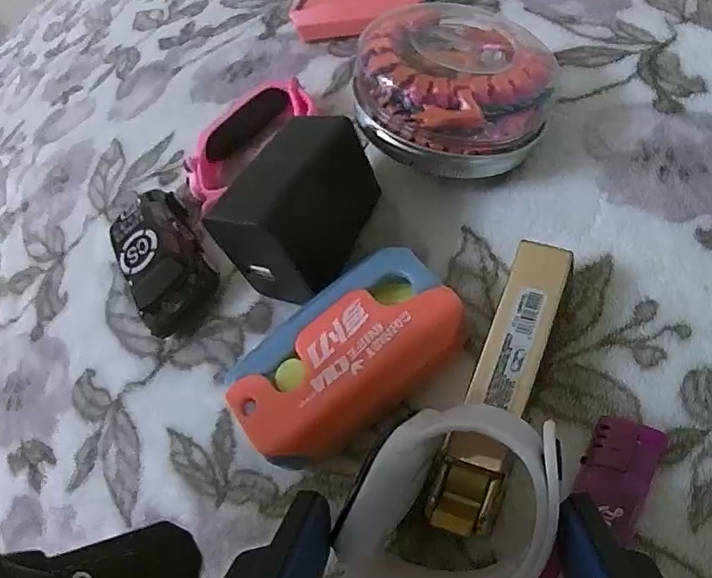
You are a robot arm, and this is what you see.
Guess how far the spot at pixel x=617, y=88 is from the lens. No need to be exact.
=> Somewhere near 184 mm.
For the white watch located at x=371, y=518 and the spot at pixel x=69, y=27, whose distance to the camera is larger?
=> The spot at pixel x=69, y=27, I'd say.
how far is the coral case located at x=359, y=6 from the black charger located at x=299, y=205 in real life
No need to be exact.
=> Around 137 mm, point to point.
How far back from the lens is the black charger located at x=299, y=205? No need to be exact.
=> Looks like 155 mm.
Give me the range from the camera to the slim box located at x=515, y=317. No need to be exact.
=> Estimated at 134 mm.
